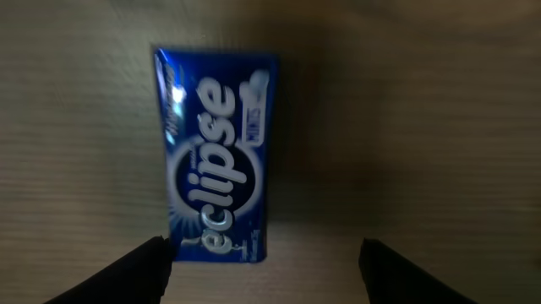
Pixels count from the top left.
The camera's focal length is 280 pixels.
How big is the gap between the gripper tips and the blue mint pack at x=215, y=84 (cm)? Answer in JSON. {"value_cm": 5.7}
